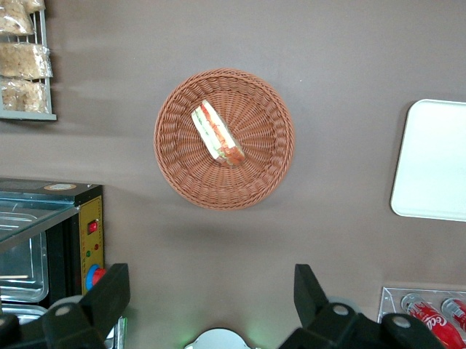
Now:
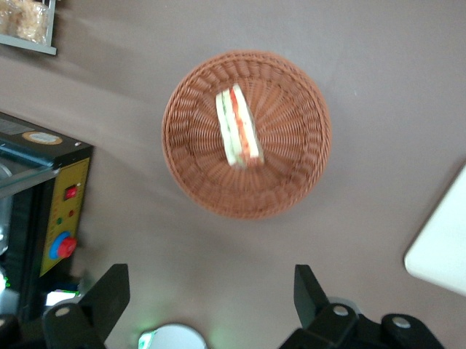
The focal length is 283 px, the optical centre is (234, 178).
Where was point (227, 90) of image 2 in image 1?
[198, 106]
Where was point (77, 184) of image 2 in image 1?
[96, 219]
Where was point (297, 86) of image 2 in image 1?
[251, 87]
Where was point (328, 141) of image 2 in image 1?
[290, 122]
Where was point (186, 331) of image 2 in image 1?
[224, 332]
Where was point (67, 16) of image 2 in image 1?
[60, 88]
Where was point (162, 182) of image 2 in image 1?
[167, 199]
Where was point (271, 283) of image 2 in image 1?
[285, 262]
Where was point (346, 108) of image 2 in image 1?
[298, 94]
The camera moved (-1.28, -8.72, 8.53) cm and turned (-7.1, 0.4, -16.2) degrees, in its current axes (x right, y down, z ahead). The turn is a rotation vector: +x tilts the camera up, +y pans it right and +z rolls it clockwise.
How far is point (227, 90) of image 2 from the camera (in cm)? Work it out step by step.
In image 1: (198, 106)
Lens distortion: small
Without the rotation = (198, 106) rotated by (7.1, -0.4, 16.2) degrees = (222, 60)
Parallax in y = 60 − 90 = -30 px
Pixels from centre = 60 − 178 = -118 px
Depth = (focal length × move down − pixels from centre × move ahead) ÷ parallax = (283 × (-8.72) − (-118) × 8.53) ÷ (-30) = (-2467.76 − (-1006.54)) ÷ (-30) = -1461.22 ÷ (-30) = 48.7 cm
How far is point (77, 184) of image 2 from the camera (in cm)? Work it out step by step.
In image 1: (96, 219)
Lens distortion: small
Without the rotation = (96, 219) rotated by (7.1, -0.4, 16.2) degrees = (93, 144)
Parallax in y = 144 − 184 = -40 px
Pixels from centre = 144 − 178 = -34 px
Depth = (focal length × move down − pixels from centre × move ahead) ÷ parallax = (283 × (-8.72) − (-34) × 8.53) ÷ (-40) = (-2467.76 − (-290.02)) ÷ (-40) = -2177.74 ÷ (-40) = 54.4 cm
